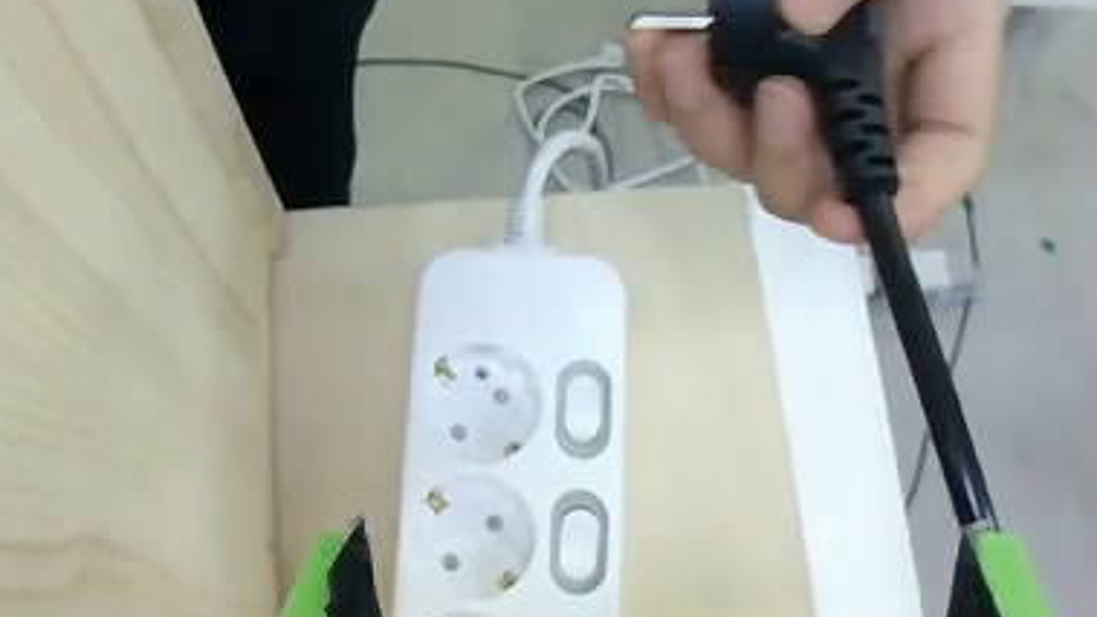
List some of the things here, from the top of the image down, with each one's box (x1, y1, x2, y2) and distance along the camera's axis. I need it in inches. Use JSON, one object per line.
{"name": "white cable", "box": [512, 43, 712, 191], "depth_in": 57.3}
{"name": "white cable", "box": [507, 130, 608, 249], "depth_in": 13.7}

